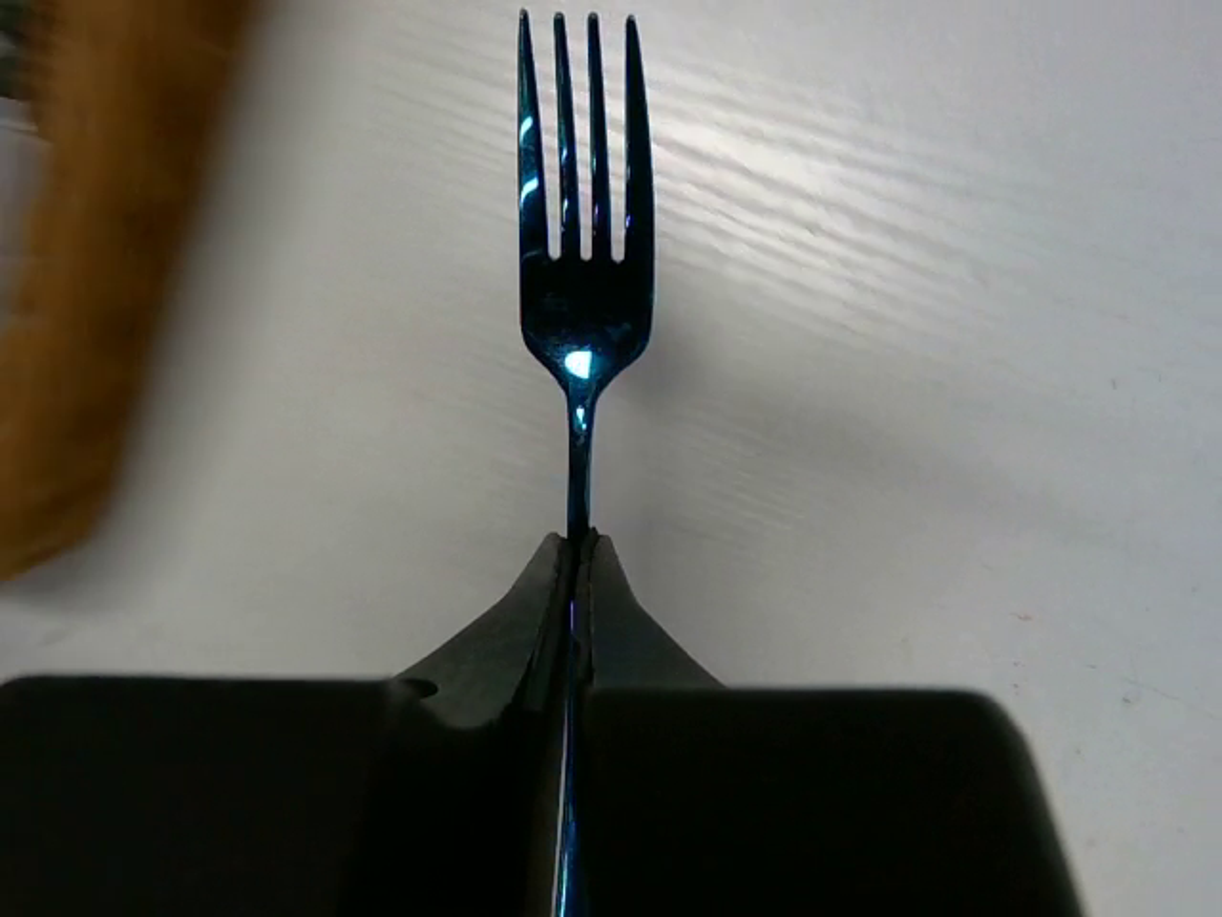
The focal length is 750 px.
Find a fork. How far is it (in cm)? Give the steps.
Position in the image: (587, 310)
Endpoints: (519, 277), (651, 275)
Apparent size = √((651 − 519)² + (277 − 275)²) = 132 px
Actual size ≈ 2.3 cm
Distance from the camera = focal length × actual size ÷ apparent size = 750 × 2.3 ÷ 132 = 13.1 cm
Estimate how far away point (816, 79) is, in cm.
18.3
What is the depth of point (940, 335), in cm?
19.5
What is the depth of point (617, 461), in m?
0.212
